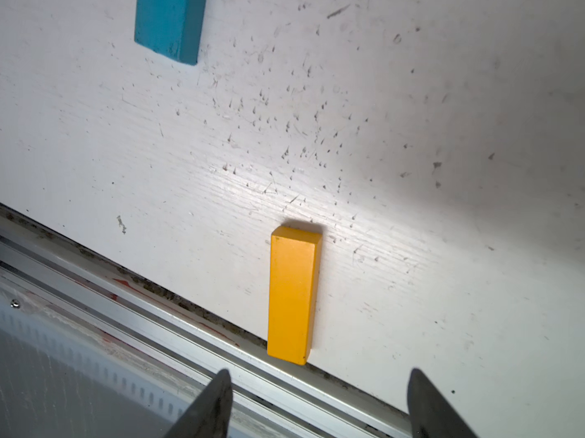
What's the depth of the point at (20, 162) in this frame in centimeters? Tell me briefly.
24.9 centimetres from the camera.
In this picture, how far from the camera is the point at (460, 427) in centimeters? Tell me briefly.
6.4 centimetres or so.
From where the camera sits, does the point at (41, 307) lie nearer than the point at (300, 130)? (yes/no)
No.
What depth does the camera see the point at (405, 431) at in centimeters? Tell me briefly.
Approximately 20.3 centimetres.
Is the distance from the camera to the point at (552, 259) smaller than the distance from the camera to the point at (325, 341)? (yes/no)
Yes.
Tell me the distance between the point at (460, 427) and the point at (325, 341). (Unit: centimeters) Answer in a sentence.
I'd say 14.2 centimetres.
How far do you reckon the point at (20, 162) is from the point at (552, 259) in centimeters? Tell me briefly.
Around 37.8 centimetres, point to point.
